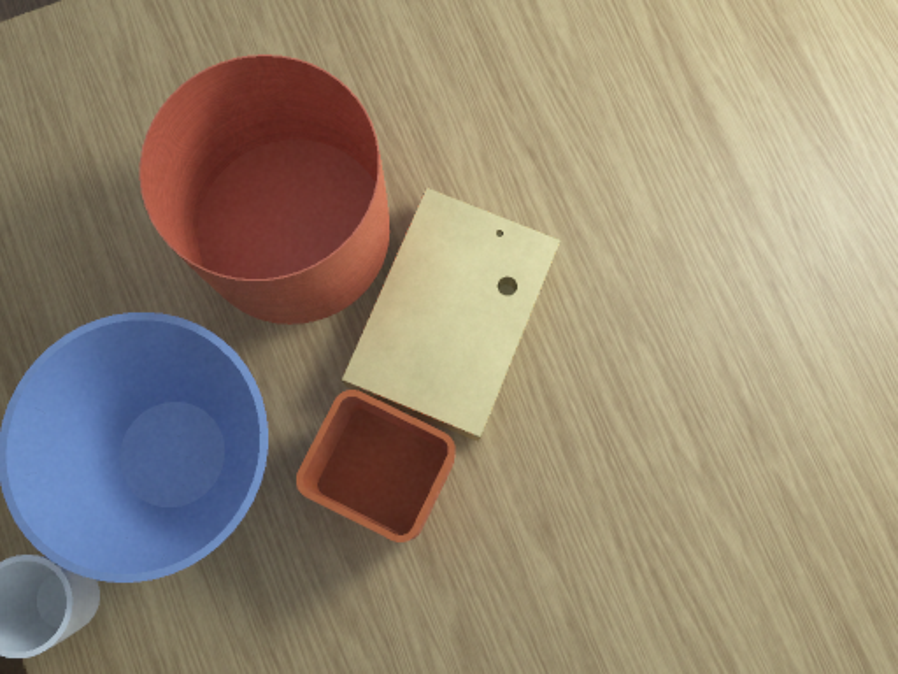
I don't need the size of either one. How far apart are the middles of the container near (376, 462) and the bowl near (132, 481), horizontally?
approx. 14.3 cm
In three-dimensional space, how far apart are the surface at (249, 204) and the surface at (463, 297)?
approx. 17.2 cm
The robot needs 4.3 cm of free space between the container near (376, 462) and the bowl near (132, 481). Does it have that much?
no
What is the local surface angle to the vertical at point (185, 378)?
approx. 28°
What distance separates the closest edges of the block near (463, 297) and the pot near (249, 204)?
approx. 1.1 cm
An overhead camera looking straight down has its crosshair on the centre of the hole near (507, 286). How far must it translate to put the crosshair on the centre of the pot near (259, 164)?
approx. 15.9 cm
